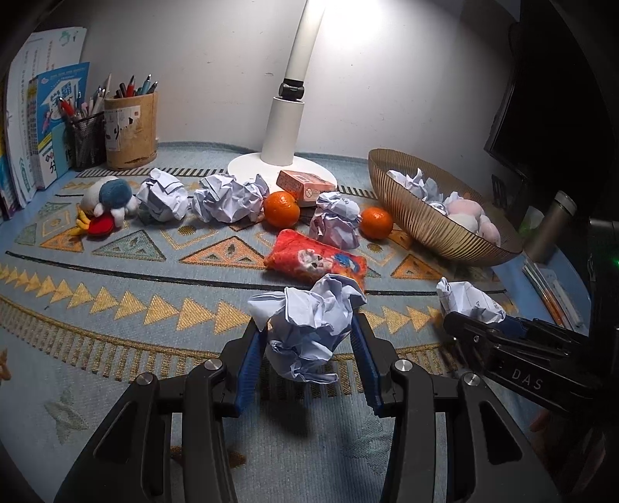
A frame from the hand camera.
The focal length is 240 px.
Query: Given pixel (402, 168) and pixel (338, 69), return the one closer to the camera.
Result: That would be pixel (338, 69).
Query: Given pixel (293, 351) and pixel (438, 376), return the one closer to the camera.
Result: That would be pixel (438, 376).
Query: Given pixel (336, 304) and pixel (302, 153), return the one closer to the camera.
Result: That would be pixel (336, 304).
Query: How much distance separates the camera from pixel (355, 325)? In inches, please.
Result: Approximately 4.1 inches.
